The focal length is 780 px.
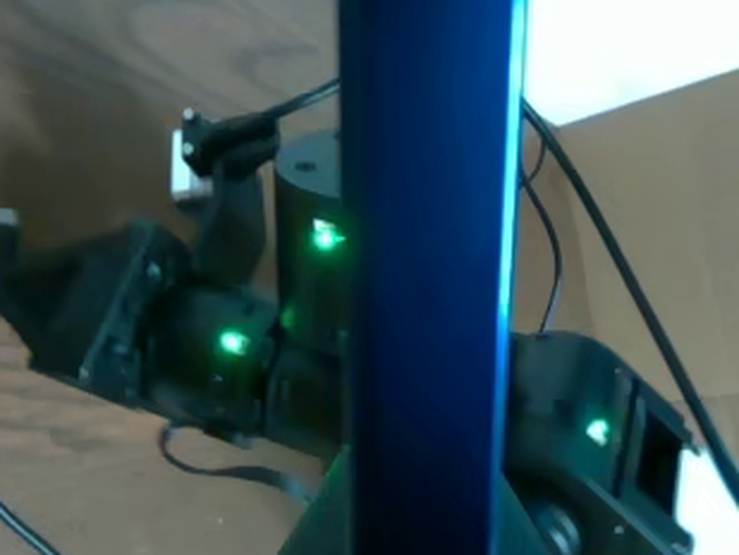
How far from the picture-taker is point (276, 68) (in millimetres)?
583

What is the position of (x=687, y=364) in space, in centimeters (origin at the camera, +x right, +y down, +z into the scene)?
(42.0, 11.4, 101.8)

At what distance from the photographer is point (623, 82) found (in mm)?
1007

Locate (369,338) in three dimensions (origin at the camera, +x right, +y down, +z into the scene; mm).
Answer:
(0, 4, 57)

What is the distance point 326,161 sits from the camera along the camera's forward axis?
25.4cm

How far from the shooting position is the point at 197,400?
0.296 m

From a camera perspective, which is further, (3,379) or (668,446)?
(3,379)

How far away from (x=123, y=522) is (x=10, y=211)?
16.4 cm

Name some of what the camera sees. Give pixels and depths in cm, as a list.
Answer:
- phone (434, 72): 5.1 cm

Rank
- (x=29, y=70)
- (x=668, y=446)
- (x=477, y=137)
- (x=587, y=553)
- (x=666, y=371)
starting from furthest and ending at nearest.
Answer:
(x=666, y=371) → (x=29, y=70) → (x=668, y=446) → (x=587, y=553) → (x=477, y=137)

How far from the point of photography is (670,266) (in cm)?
103.1

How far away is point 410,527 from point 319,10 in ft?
2.092

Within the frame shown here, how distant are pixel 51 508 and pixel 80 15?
0.262 m

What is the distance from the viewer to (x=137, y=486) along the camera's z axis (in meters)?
0.414

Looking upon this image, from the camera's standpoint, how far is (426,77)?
5.1 centimetres

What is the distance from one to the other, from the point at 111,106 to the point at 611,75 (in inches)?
28.85

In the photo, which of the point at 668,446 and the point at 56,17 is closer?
the point at 668,446

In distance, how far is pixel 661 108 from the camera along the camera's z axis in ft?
3.401
